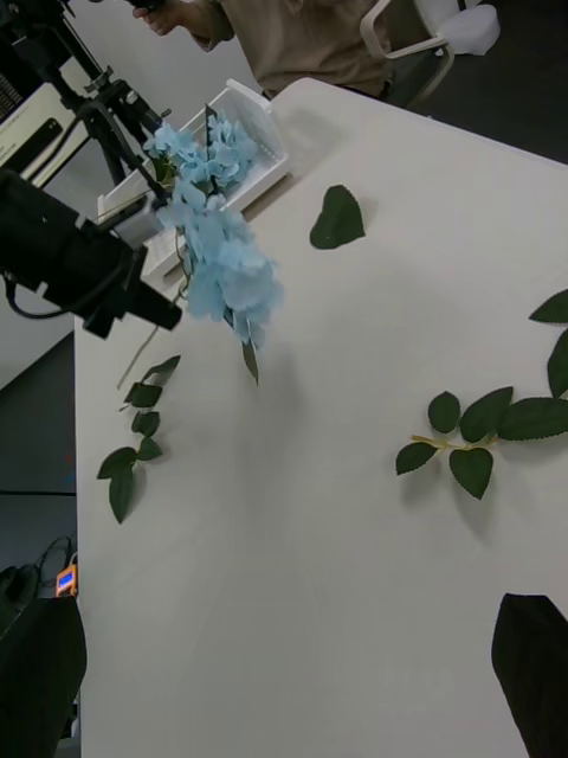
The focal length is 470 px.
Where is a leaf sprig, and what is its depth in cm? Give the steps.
Pixel: (121, 469)
Edge pixels: (113, 510), (168, 359)
Span in the image = sqrt((168 - 113)^2 + (510 - 359)^2) = 161 px
True span ≈ 23.2 cm
Distance from the camera = focal length * true span / span in the image = 470 * 23.2 / 161 = 67.7 cm
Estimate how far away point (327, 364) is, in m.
0.53
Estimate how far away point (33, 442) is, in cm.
248.6
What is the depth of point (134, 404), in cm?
67.6
